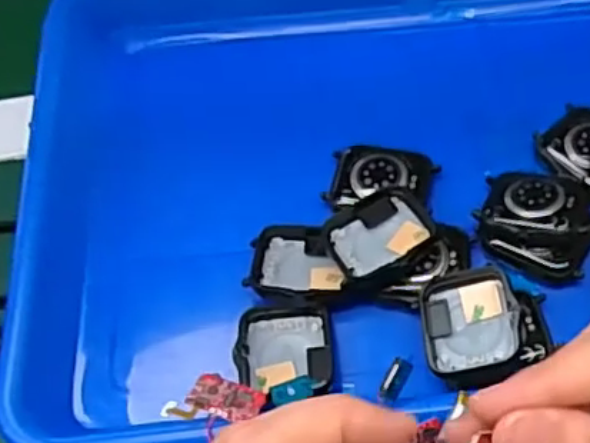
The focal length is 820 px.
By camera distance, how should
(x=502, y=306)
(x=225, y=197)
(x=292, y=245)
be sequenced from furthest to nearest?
(x=225, y=197) > (x=292, y=245) > (x=502, y=306)

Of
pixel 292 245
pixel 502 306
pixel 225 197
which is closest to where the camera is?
pixel 502 306

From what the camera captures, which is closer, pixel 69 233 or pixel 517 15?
pixel 69 233

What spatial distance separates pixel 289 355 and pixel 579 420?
154 millimetres

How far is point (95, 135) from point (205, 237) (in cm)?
6.5

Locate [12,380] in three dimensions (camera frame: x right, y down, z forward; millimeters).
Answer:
(-105, 60, 320)

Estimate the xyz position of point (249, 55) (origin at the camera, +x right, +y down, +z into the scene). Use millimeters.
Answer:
(-21, -81, 417)

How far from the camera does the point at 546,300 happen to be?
1.046 ft

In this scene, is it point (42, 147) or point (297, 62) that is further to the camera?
point (297, 62)

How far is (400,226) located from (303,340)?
0.062 metres

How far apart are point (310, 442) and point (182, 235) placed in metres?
0.225

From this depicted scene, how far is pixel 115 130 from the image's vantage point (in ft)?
1.260

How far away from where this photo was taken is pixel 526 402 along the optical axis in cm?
19.2

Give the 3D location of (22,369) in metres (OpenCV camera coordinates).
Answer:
(-0.103, 0.057, 0.324)

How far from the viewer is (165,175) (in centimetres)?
38.9

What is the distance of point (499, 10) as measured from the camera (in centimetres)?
41.9

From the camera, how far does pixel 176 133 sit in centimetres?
39.7

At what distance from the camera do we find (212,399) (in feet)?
0.985

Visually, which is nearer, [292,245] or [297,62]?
[292,245]

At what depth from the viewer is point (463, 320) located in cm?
31.2

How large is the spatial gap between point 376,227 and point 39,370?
0.473 ft

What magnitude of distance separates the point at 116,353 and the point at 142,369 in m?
0.012

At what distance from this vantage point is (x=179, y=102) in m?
0.401
